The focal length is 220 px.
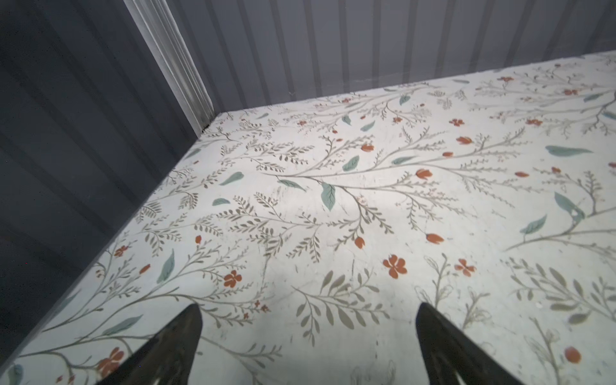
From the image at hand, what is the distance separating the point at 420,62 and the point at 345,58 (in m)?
0.137

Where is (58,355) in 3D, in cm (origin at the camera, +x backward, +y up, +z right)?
(-15.9, -11.2, -18.4)

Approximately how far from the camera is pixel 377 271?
6.24 inches

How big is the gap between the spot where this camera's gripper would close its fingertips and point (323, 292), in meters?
0.065

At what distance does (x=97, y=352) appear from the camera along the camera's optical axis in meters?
0.155

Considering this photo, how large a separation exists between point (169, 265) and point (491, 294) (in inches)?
9.87

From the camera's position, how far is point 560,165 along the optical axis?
0.195m

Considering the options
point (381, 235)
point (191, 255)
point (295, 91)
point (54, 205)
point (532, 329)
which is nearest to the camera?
point (532, 329)

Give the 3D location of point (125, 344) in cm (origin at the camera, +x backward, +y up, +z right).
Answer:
(-15.6, -10.3, -13.2)

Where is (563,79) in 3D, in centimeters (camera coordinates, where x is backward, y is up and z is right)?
(-29.7, 14.6, 35.1)

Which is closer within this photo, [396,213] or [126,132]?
[396,213]

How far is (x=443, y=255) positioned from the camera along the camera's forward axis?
0.519 feet

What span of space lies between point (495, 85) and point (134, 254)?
1.668 feet

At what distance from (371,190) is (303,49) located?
320mm

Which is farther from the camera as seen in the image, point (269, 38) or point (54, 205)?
point (269, 38)

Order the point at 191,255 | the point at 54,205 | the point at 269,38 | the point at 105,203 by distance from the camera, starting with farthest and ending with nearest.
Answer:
1. the point at 269,38
2. the point at 105,203
3. the point at 54,205
4. the point at 191,255

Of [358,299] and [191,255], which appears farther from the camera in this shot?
[191,255]

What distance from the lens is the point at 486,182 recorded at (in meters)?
0.198

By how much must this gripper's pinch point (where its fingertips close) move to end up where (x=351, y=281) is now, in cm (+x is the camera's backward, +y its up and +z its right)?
(-6.3, -1.0, 3.2)

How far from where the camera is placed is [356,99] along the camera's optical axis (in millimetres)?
374

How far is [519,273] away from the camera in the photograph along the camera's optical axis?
0.462ft

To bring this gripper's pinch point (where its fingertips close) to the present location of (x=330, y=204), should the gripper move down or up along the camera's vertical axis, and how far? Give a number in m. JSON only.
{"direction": "up", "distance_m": 0.040}

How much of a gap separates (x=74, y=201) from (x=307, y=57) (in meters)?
0.410

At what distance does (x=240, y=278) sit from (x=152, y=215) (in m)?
0.156

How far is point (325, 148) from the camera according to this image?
287 mm

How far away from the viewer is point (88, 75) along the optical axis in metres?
0.290

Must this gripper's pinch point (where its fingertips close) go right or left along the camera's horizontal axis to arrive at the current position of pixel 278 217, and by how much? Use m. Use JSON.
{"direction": "left", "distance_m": 0.028}
